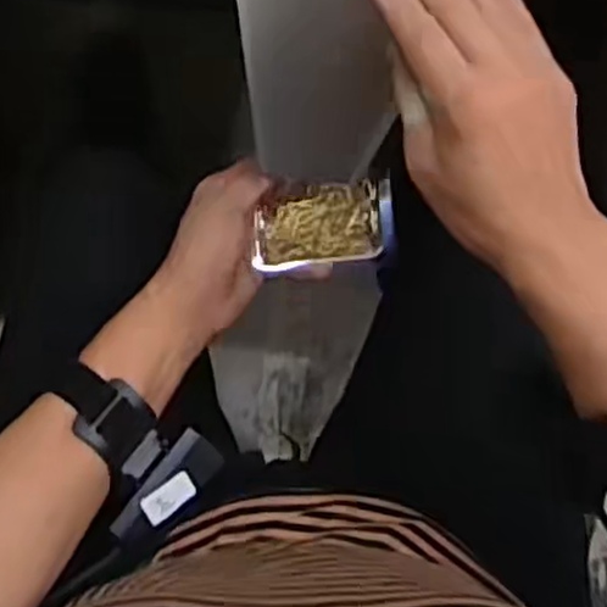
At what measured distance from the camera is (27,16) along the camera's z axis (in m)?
0.95

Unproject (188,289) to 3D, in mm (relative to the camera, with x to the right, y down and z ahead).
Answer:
(-66, -10, 488)

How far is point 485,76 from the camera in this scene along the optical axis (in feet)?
1.10

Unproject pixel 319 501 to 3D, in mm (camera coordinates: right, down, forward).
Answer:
(9, 110, 509)

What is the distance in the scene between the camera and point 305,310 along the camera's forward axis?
1.10m

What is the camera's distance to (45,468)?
1.432ft

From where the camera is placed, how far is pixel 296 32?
1.373ft

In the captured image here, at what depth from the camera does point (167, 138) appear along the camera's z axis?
1.08 metres

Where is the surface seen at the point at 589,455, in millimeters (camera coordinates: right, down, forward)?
(198, 102, 612)

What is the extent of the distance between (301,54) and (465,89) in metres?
0.12

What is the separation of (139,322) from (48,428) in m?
0.07

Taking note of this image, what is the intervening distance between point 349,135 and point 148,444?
20.1 cm

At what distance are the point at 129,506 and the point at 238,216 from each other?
17.0 cm

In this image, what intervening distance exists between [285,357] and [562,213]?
0.77 metres

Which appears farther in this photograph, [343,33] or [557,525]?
[557,525]

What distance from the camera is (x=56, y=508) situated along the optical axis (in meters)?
0.43

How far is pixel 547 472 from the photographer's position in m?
0.62

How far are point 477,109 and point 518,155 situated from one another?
0.03 meters

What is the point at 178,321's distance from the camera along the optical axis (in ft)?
1.59
